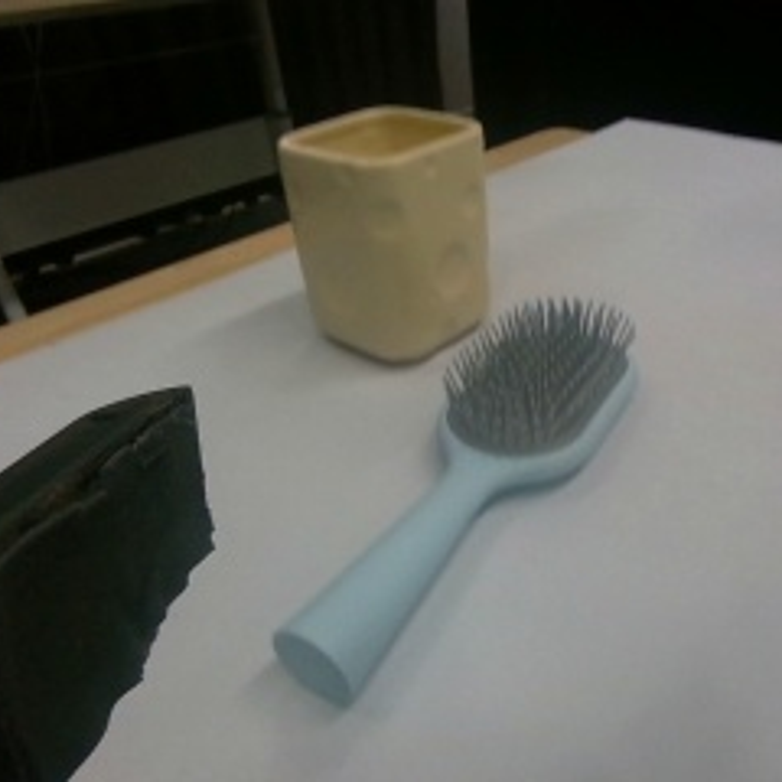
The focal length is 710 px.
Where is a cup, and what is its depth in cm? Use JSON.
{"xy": [382, 167], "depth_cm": 31.6}
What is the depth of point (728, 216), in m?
0.527
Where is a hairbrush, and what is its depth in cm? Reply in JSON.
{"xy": [539, 376], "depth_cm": 30.7}
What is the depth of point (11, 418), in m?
0.353
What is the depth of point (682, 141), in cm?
69.5
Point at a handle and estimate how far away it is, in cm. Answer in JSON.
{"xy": [340, 633], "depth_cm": 20.8}
